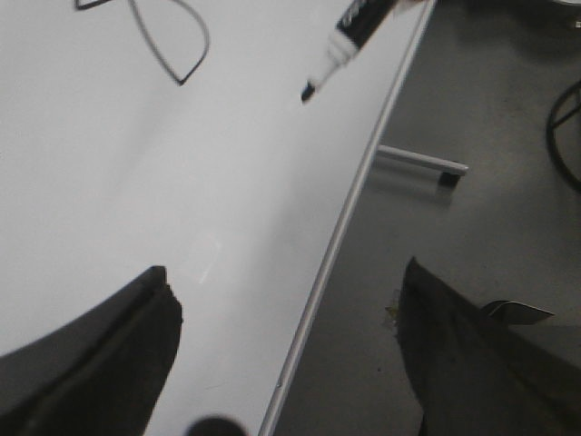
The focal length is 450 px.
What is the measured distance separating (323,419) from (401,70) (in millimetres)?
722

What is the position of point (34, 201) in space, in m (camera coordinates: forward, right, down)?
(0.313, -0.177, 0.001)

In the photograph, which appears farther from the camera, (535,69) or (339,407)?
(535,69)

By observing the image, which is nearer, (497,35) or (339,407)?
(339,407)

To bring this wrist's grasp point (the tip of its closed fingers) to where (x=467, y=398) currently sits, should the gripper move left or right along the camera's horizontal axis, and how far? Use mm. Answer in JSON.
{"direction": "right", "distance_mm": 31}

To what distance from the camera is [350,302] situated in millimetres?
1015

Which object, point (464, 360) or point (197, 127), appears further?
point (197, 127)

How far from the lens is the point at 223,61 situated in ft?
1.19

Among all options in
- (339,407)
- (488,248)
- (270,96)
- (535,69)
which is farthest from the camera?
(535,69)

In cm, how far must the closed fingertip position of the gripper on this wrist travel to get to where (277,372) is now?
31.3

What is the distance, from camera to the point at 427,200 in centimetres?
111.8

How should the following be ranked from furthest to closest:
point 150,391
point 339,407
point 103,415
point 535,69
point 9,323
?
point 535,69 > point 339,407 > point 9,323 > point 150,391 > point 103,415

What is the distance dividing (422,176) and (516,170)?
0.24m

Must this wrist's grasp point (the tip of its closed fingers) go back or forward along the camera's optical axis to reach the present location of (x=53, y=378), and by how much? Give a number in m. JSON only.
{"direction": "back", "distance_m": 0.055}

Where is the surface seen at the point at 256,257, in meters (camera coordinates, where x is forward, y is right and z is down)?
(0.384, -0.030, 0.050)

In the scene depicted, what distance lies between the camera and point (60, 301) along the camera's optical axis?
29.0cm

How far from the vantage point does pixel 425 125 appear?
1190mm

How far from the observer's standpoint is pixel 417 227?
108.8cm

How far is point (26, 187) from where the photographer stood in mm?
318

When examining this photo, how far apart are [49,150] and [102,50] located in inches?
4.01

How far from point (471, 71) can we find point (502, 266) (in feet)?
1.82

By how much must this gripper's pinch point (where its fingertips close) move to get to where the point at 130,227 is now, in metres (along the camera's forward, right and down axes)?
(0.194, -0.111, -0.014)

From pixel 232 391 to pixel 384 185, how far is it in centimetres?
82.9

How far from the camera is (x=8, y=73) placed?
385 mm

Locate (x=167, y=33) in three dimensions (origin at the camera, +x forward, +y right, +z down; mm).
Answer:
(380, -104, -140)

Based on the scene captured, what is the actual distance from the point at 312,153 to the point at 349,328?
2.176ft

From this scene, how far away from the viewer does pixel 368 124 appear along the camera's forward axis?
483 mm
